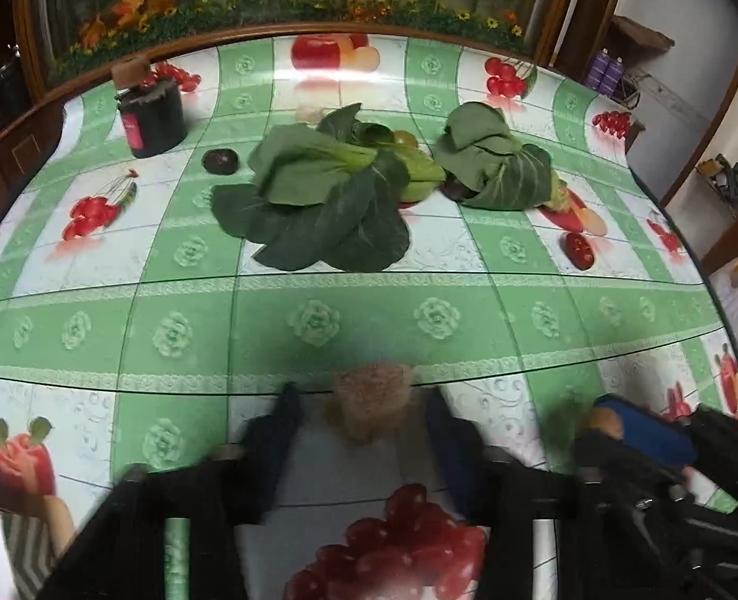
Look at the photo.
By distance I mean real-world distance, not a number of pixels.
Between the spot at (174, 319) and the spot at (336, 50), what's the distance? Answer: Straight line: 30.2 centimeters.
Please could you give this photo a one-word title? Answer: Greens
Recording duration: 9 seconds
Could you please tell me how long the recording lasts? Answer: The recording lasts 9 seconds.
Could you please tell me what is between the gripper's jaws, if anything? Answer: A small, blurry, pinkish-brown lump is between the gripper's jaws.
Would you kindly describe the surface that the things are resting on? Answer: They are on a table with a green and white checked cloth.
